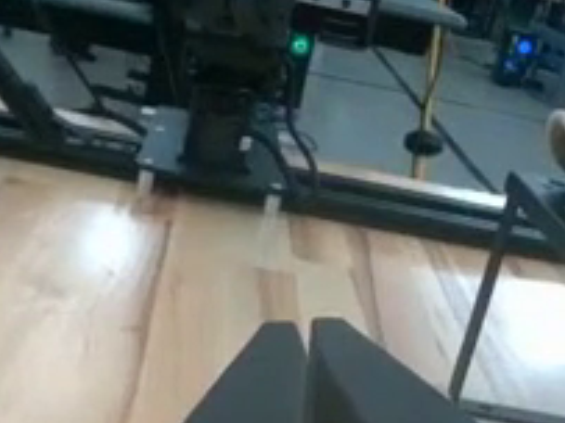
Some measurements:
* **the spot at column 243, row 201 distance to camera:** 77 centimeters
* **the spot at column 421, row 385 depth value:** 9 centimeters
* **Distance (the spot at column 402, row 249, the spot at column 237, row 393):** 67 centimeters
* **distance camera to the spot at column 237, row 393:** 8 centimeters
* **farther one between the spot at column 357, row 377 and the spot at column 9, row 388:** the spot at column 9, row 388
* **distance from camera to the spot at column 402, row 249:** 75 centimeters
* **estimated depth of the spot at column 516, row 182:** 48 centimeters
